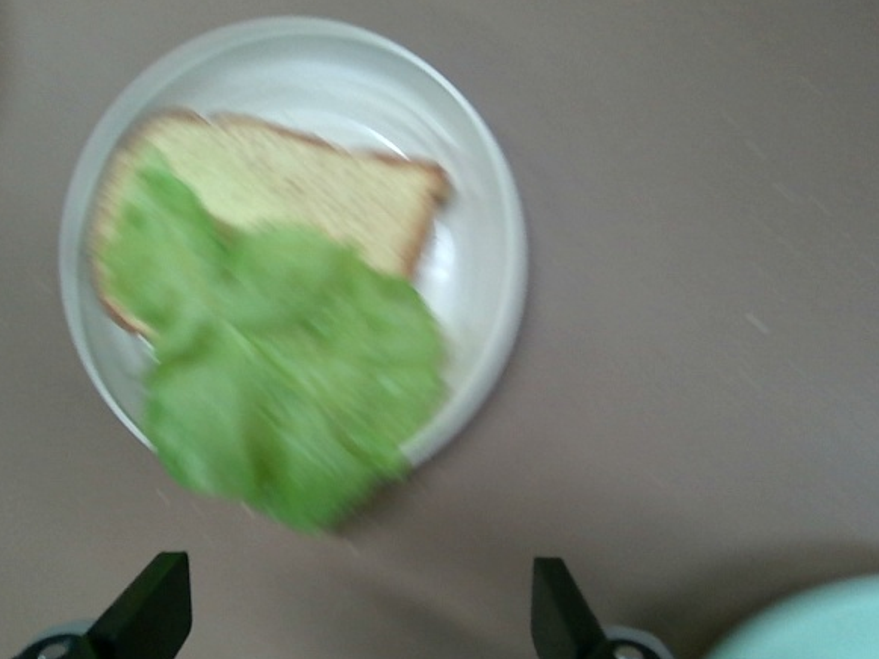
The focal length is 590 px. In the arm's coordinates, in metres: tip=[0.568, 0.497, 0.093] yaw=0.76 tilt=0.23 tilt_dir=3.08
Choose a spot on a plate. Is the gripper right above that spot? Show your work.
Plate: at (326, 77)
Going straight down, the gripper lands at: (414, 501)
Offset right in the picture ≈ -0.034 m
Offset up in the picture ≈ 0.187 m
Picture right, in the arm's axes = (cos(yaw), sin(yaw)) = (cos(0.76), sin(0.76)) = (0.725, 0.689)
Picture up, in the arm's axes = (-sin(yaw), cos(yaw)) = (-0.689, 0.725)
Move = offset right × picture right + offset up × picture up = -0.034 × (0.725, 0.689) + 0.187 × (-0.689, 0.725) = (-0.153, 0.112) m
Target = tip + move = (0.568, 0.497) + (-0.153, 0.112) = (0.415, 0.609) m
Distance to move = √((-0.153)² + 0.112²) = 0.190 m
Lined up (within 0.02 m)? 0.190 ≥ 0.02, so no
